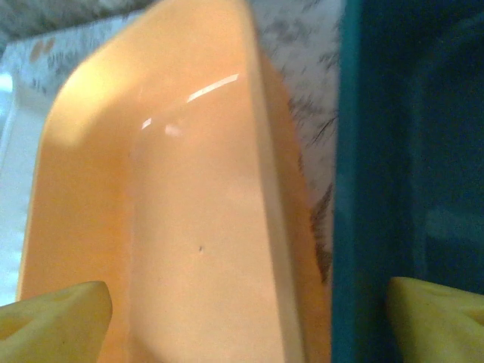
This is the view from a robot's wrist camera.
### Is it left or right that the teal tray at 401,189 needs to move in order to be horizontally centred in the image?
Left.

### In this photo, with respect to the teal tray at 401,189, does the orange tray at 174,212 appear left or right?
Left.

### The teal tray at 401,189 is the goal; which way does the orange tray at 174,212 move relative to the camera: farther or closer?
Closer.

